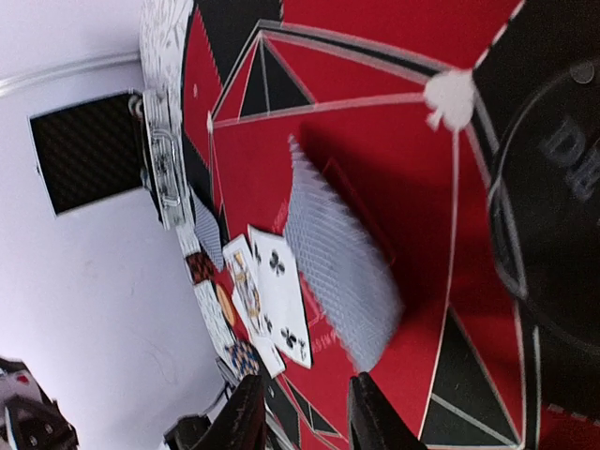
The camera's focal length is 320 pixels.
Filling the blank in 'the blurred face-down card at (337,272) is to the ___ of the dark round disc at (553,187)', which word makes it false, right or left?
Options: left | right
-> right
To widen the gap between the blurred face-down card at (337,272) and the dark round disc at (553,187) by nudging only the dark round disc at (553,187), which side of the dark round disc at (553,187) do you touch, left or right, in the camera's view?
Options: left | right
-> left
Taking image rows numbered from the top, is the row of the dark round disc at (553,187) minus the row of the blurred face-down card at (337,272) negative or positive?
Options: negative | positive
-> negative
